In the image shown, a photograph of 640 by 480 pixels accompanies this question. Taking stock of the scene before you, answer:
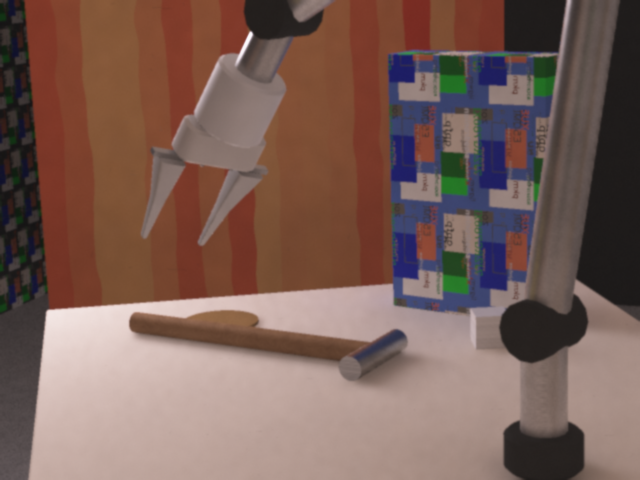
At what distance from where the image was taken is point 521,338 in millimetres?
1102

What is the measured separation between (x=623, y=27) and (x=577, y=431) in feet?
12.30

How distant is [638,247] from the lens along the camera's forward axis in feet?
15.81

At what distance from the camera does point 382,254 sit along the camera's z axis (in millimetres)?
2087

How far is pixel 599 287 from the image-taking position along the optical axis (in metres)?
4.90

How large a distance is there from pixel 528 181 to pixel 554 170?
1.566 ft

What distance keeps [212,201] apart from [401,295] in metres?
0.46

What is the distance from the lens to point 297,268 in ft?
6.79

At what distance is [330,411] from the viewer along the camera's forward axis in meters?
1.30

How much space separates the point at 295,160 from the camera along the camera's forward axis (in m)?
2.03

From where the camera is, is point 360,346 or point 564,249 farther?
point 360,346

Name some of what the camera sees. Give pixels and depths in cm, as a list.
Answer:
- box (465, 174): 158.0 cm
- cube (486, 327): 147.9 cm

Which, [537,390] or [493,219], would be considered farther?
[493,219]

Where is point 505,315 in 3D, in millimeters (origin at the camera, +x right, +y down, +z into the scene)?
(154, 63, 1108)

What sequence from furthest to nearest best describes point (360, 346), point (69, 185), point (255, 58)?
point (69, 185)
point (360, 346)
point (255, 58)

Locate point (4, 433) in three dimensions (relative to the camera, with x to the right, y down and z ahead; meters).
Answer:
(-0.896, 0.550, 3.797)

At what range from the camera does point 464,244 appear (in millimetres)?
1600

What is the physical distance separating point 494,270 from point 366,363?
26.4 cm
